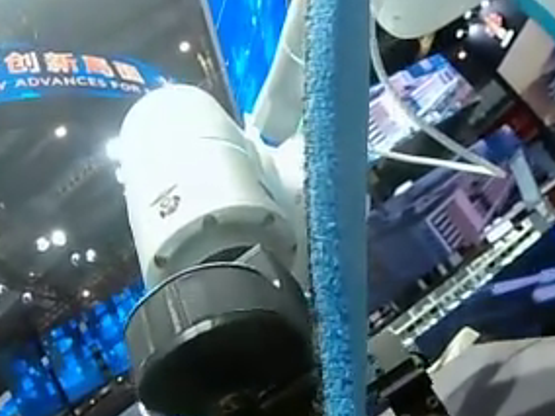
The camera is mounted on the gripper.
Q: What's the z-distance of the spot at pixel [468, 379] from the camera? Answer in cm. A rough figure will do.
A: 59
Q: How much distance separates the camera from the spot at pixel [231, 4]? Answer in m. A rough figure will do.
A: 4.24
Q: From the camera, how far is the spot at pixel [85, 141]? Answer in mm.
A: 4832
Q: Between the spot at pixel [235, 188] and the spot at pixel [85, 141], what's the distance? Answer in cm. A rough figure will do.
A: 529
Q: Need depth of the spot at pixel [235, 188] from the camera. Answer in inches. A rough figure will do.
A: 9
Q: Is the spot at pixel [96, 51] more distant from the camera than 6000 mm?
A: no
